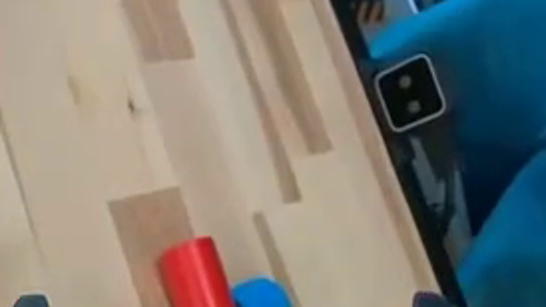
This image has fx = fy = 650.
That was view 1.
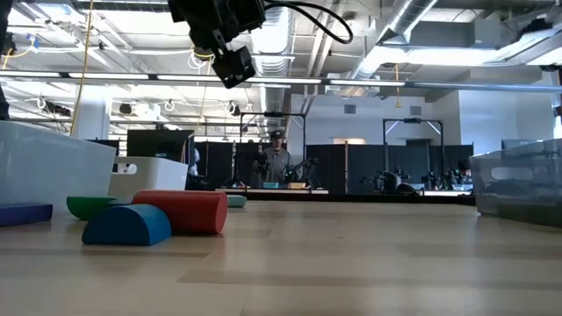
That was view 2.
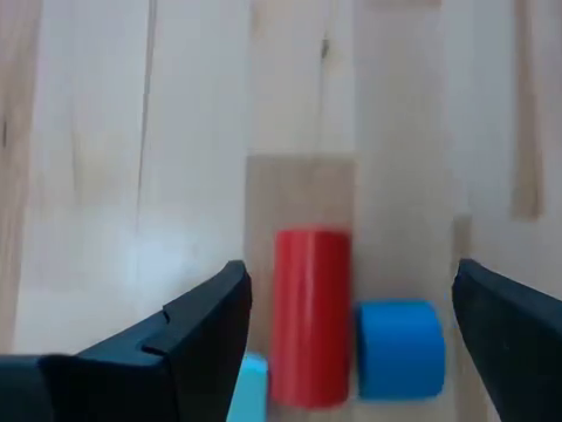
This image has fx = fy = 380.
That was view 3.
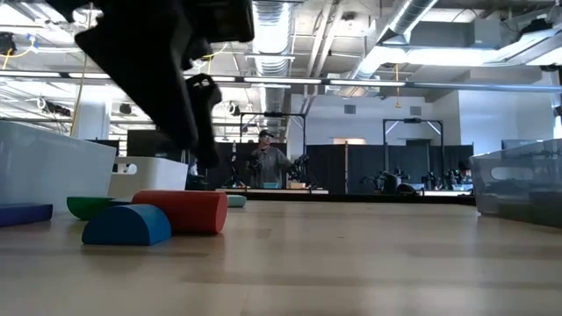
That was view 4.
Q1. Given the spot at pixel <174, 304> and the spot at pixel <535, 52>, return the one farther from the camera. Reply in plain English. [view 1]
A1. When the spot at pixel <174, 304> and the spot at pixel <535, 52> are compared by camera distance, the farther is the spot at pixel <535, 52>.

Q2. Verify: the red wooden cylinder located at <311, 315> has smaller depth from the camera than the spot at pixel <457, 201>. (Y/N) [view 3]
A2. Y

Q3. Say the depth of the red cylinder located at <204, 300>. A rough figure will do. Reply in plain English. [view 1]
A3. In camera coordinates, the red cylinder located at <204, 300> has a depth of 309 mm.

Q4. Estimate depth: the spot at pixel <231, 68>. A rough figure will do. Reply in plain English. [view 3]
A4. From the lens, the spot at pixel <231, 68> is about 167 mm away.

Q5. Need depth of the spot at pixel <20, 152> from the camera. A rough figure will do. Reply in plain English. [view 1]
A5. The scene depth at the spot at pixel <20, 152> is 299 mm.

